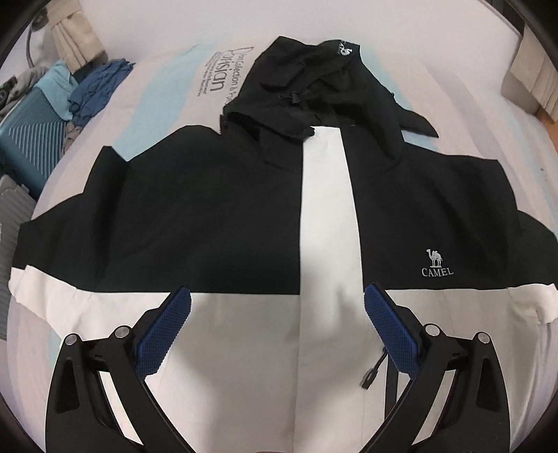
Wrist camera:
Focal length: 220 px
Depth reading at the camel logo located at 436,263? 17.2 centimetres
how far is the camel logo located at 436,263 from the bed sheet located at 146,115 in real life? 50.8 centimetres
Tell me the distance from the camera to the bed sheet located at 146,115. 31.8 centimetres
